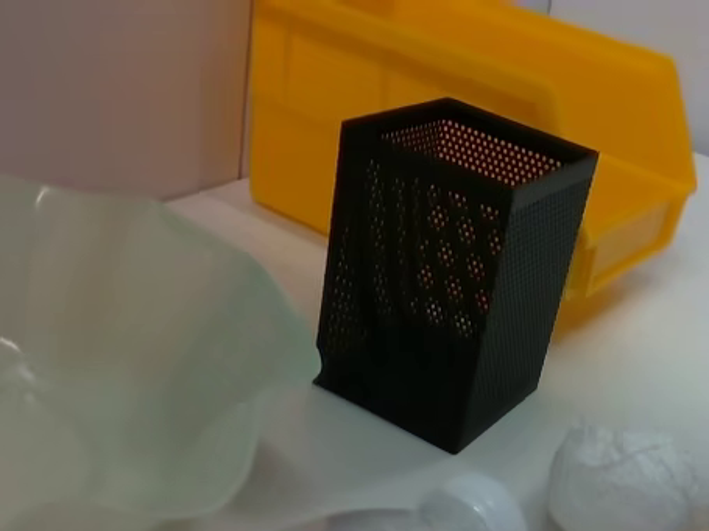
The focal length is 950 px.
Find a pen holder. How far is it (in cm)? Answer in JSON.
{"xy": [452, 273], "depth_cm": 33.3}
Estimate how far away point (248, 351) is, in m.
0.323
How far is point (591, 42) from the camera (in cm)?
52.0
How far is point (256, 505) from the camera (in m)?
0.316
